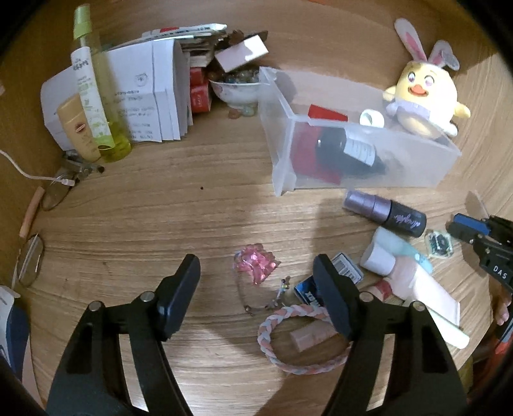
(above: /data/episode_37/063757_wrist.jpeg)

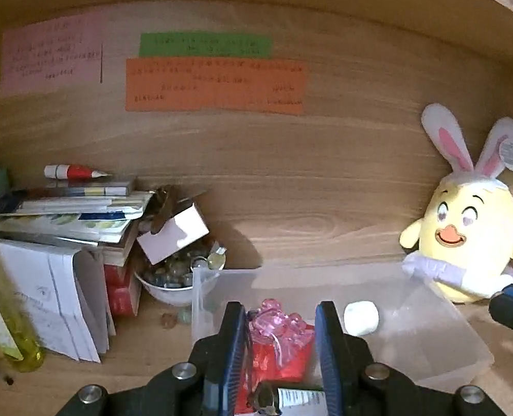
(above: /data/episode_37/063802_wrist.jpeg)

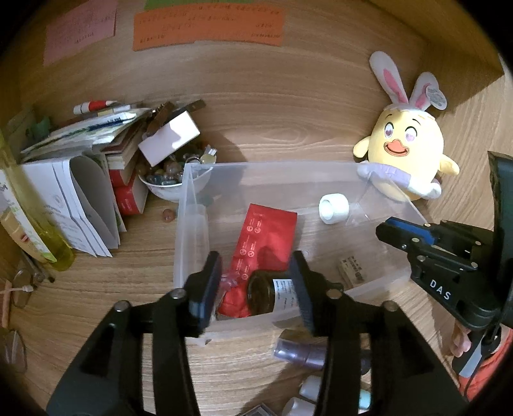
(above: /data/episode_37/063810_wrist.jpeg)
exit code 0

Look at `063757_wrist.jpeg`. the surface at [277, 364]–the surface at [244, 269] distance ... 7.1 cm
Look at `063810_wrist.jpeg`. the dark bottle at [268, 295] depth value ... 12.9 cm
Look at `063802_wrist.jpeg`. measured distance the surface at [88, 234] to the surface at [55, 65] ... 21.3 cm
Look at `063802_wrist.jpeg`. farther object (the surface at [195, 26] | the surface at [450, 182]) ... the surface at [450, 182]
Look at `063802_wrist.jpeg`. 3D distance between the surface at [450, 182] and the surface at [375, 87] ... 16.3 cm
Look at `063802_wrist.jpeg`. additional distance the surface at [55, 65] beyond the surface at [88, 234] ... 4.1 cm
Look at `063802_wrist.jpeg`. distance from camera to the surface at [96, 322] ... 26.9 cm
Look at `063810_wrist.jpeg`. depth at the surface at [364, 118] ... 32.2 cm
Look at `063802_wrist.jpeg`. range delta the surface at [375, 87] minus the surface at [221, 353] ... 28.0 cm
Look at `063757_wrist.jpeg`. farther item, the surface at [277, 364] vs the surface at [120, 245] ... the surface at [120, 245]
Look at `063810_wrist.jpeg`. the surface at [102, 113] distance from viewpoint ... 17.0 cm
